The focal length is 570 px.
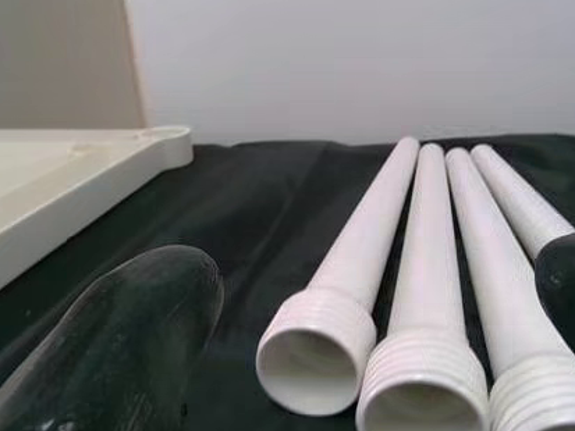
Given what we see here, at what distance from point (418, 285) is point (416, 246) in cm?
5.4

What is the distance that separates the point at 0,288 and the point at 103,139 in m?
0.296

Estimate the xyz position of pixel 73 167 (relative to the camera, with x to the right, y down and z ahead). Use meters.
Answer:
(-0.206, -0.047, 0.562)

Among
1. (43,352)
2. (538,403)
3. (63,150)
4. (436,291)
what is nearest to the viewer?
(43,352)

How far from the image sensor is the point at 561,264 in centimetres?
8.8

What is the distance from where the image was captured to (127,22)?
0.722 m

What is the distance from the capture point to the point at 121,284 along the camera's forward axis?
3.07 inches

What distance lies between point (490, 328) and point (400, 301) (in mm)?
43

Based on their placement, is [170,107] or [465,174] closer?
[465,174]

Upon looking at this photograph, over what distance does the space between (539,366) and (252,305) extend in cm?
15.1

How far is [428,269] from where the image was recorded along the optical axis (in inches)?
11.27

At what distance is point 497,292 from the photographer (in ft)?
0.872

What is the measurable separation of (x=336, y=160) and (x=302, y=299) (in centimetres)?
33.6

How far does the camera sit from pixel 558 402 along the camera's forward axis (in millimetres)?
185

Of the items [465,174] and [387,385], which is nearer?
[387,385]

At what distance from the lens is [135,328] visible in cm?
7.1

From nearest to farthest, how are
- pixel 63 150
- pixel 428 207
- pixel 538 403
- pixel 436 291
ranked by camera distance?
pixel 538 403
pixel 436 291
pixel 428 207
pixel 63 150

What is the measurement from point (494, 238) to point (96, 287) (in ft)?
0.934

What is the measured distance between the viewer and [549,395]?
0.617ft

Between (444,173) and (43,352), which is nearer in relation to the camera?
(43,352)

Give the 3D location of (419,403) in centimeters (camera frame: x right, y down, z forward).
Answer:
(5.3, 7.5, 22.0)

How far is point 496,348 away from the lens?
0.761 ft

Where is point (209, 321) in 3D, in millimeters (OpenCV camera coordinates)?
(-13, 18, 97)
